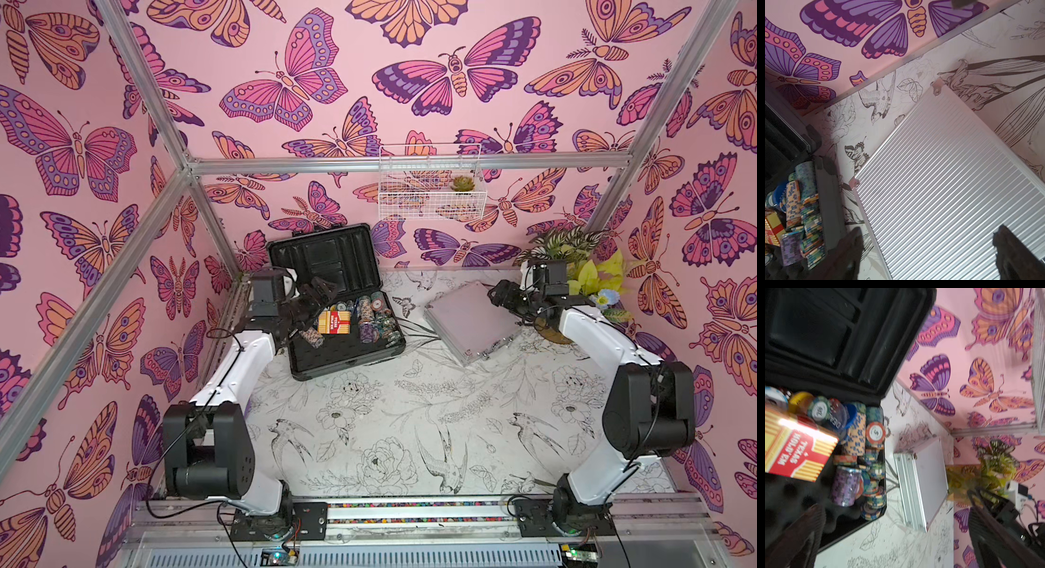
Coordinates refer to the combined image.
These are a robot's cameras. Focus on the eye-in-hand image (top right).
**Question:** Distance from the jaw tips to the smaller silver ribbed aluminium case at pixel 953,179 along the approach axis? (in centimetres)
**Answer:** 9.5

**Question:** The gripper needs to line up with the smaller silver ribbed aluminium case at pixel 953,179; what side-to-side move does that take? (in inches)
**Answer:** right 1.1

